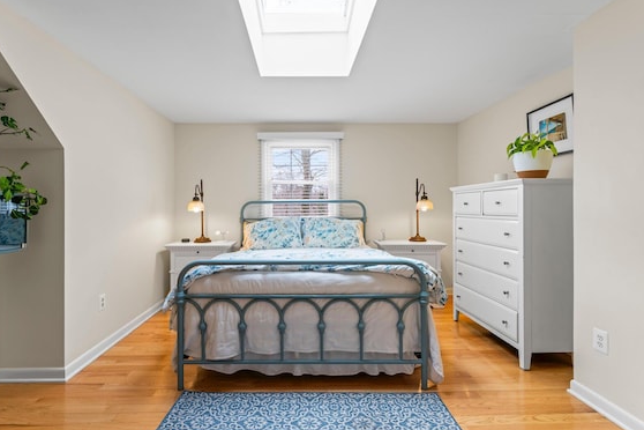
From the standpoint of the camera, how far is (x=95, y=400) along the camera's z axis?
6.83 ft

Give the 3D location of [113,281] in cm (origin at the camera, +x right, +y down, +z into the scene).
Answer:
(-175, 56, 298)

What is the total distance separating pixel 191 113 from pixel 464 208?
3069mm

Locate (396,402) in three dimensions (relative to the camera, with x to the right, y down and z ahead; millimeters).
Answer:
(426, 1084, 2121)

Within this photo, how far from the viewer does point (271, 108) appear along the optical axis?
3.94 meters

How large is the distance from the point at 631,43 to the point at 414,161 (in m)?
2.88

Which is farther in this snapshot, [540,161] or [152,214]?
[152,214]

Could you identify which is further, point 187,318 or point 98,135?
point 98,135

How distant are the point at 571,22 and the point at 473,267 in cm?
190

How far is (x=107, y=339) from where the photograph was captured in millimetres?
2855

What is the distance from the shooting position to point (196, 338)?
91.1 inches

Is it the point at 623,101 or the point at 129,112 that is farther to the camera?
the point at 129,112

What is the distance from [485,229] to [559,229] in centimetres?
55

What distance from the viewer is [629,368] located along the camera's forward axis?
6.24 feet

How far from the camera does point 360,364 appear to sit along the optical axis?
2338mm

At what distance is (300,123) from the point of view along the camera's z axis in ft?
15.1

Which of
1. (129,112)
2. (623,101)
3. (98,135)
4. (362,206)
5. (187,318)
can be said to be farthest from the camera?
(362,206)

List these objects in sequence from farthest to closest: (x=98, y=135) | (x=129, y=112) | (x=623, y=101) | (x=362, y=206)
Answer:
1. (x=362, y=206)
2. (x=129, y=112)
3. (x=98, y=135)
4. (x=623, y=101)

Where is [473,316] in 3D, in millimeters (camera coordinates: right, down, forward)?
(1339, 898, 3314)

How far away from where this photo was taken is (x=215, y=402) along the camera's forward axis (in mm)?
2073

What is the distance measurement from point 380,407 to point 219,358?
102 centimetres

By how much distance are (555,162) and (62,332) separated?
3912 millimetres

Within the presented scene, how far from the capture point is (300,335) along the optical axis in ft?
7.70
